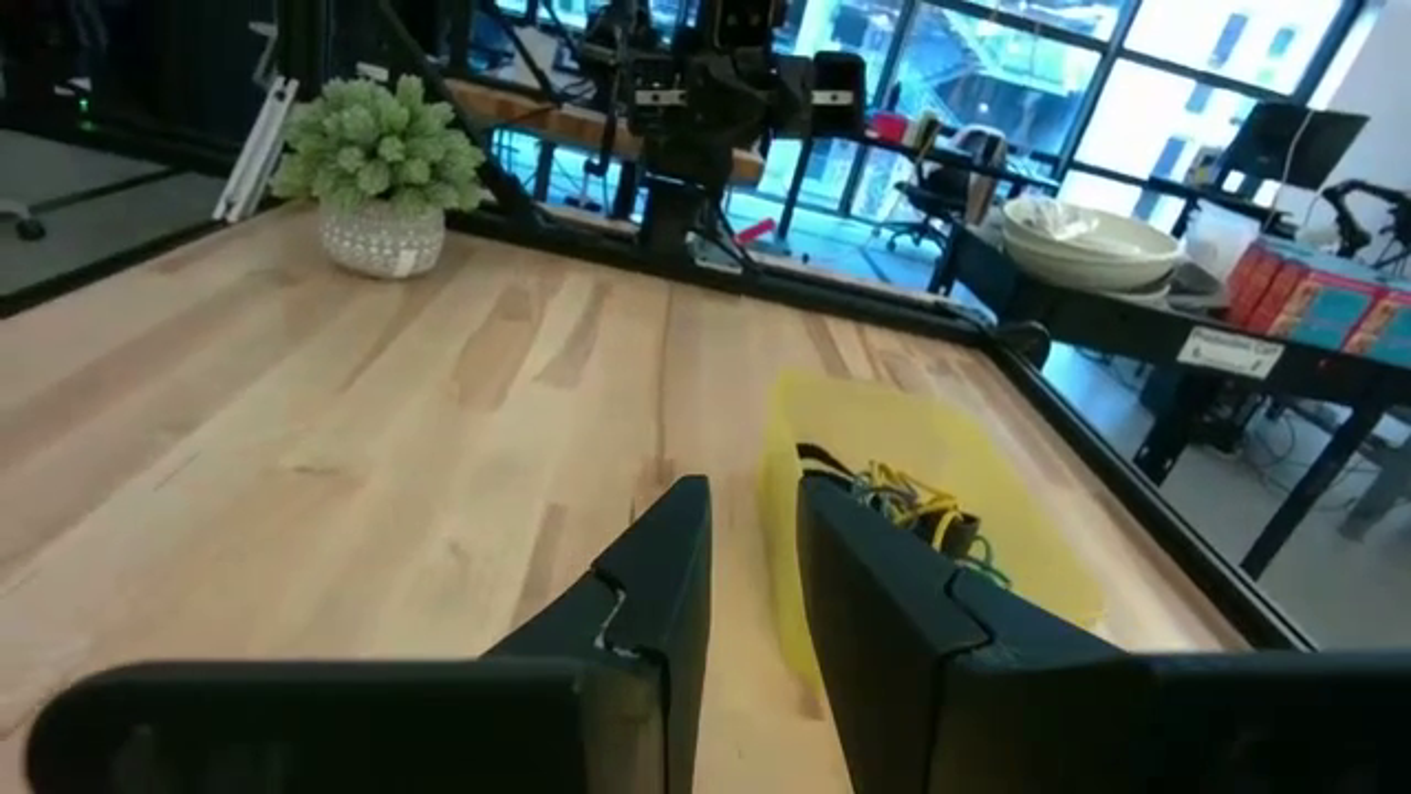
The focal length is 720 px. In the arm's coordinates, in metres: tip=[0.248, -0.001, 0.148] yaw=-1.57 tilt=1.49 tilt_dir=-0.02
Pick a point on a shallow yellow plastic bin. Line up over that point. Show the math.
Shallow yellow plastic bin: at (869, 422)
Where the gripper would land: below the picture
Offset right in the picture ≈ 0.117 m
Offset up in the picture ≈ 0.297 m
Picture right, in the arm's axes = (cos(yaw), sin(yaw)) = (cos(-1.57), sin(-1.57)) = (0.001, -1.000)
Picture up, in the arm's axes = (-sin(yaw), cos(yaw)) = (1.000, 0.001)
Move = offset right * picture right + offset up * picture up = 0.117 * (0.001, -1.000) + 0.297 * (1.000, 0.001) = (0.297, -0.117) m
New position = tip + move = (0.248, -0.001) + (0.297, -0.117) = (0.545, -0.118) m
Length of the move = sqrt(0.297^2 + (-0.117)^2) = 0.319 m
Already lined up (within 0.02 m)? 0.319 >= 0.02, so no
